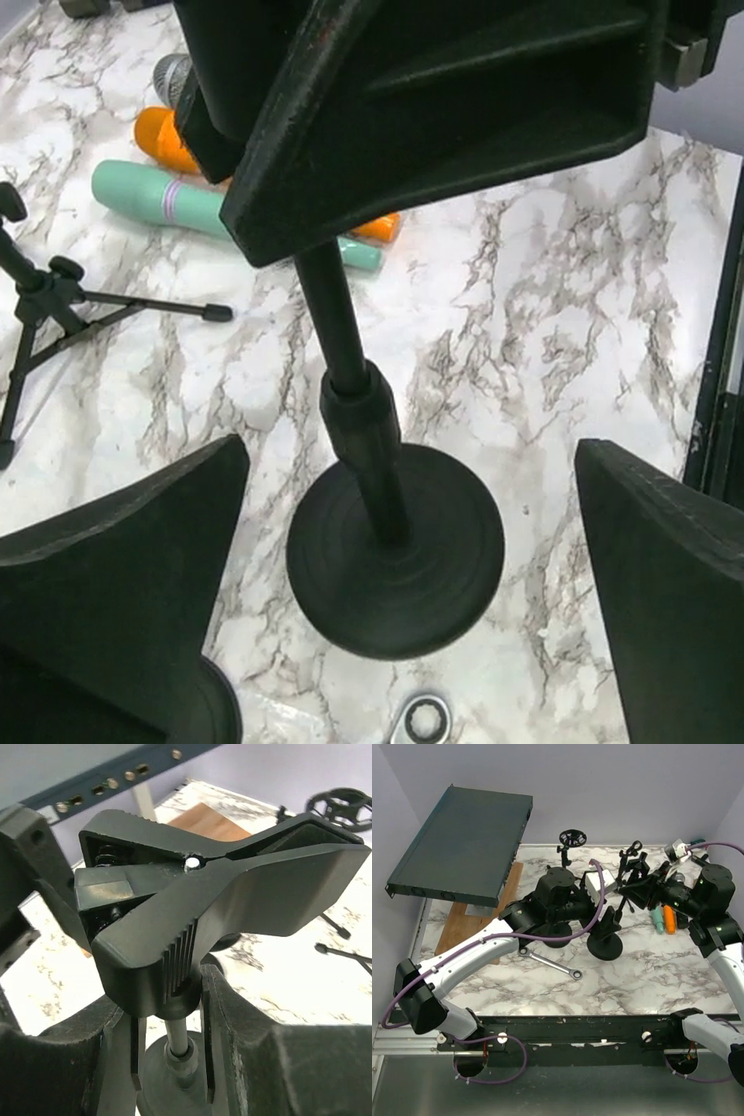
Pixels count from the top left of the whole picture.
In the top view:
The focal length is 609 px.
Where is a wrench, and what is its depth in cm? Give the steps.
Pixel: (425, 716)
Edges: (397, 717), (451, 717)
Size in the image = 451 − 397 = 54 px
Real size ≈ 3.4 cm
Depth = focal length × real size / size in the image = 609 × 3.4 / 54 = 38.3 cm
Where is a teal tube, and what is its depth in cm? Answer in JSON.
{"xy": [205, 200], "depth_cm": 48.5}
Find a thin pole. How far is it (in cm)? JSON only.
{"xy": [348, 365], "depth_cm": 17.5}
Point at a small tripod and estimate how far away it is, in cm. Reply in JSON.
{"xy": [36, 295], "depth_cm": 39.5}
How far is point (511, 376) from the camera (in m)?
0.48
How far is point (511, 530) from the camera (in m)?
0.44
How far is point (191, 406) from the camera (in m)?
0.45
